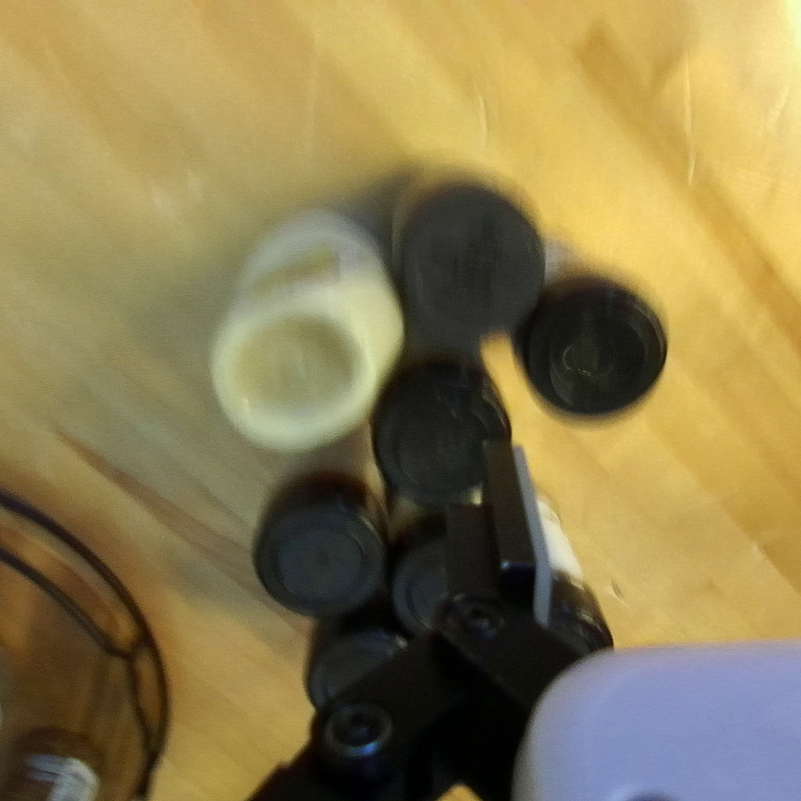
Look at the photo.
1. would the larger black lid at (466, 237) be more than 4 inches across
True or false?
False.
